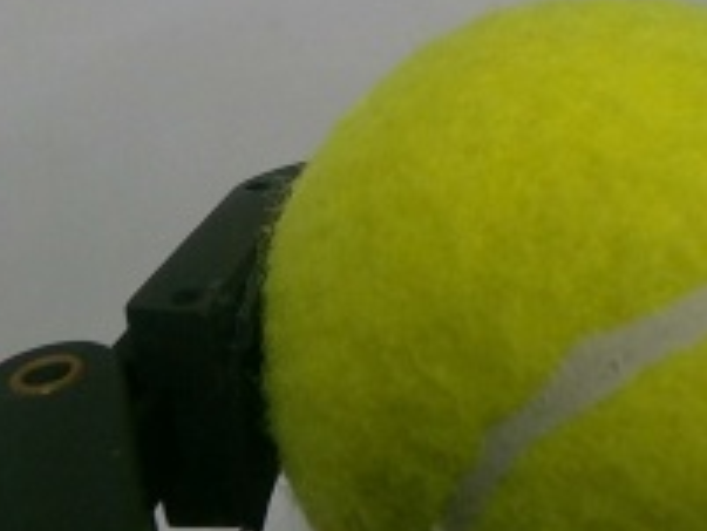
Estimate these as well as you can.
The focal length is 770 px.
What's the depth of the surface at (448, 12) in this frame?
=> 24.8 cm
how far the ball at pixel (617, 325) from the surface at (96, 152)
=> 20.0 cm
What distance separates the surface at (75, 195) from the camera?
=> 21.8 cm
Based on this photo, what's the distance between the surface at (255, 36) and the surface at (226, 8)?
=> 1.3 cm
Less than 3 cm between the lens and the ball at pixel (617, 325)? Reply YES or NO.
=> NO
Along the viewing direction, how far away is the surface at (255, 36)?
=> 23.7 cm
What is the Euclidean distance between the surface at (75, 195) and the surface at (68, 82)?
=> 3.4 cm
